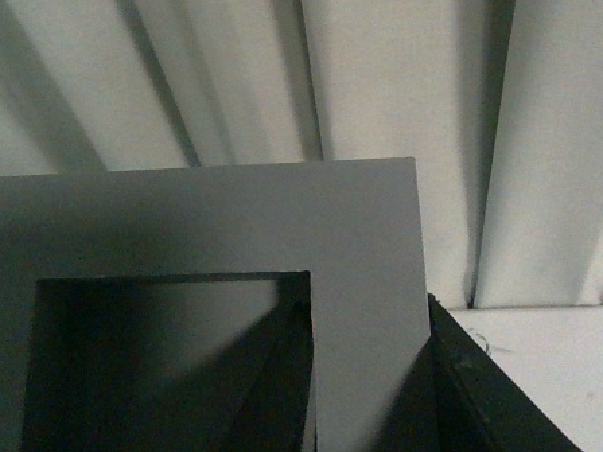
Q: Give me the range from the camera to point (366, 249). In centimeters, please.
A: 9.2 centimeters
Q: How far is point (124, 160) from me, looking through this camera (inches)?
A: 14.4 inches
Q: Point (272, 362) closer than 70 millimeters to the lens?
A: no
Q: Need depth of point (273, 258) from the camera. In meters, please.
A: 0.092 meters
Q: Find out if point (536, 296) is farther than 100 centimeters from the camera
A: no
